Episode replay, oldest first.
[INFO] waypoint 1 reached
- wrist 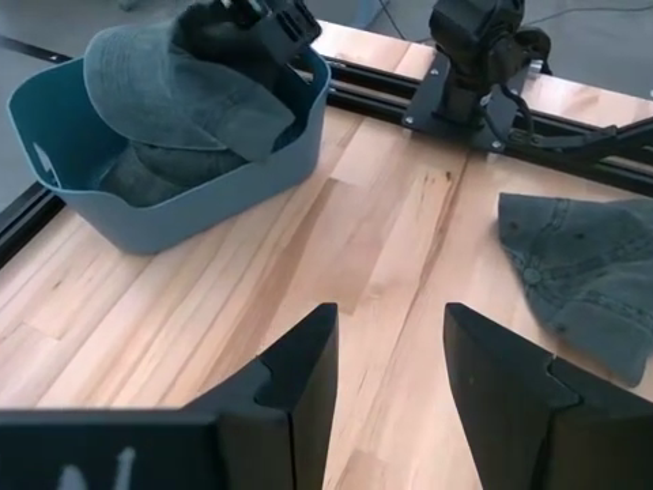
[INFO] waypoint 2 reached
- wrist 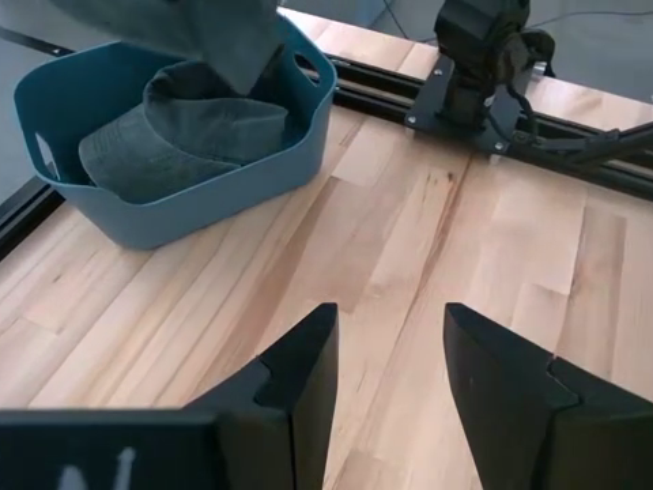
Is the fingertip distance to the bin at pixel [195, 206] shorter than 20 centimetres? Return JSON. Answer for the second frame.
{"result": false}
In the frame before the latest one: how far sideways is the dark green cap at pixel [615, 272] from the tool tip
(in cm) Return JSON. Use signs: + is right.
{"right_cm": 22.3}
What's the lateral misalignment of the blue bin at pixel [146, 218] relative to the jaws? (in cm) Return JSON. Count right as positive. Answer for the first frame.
{"right_cm": -19.4}
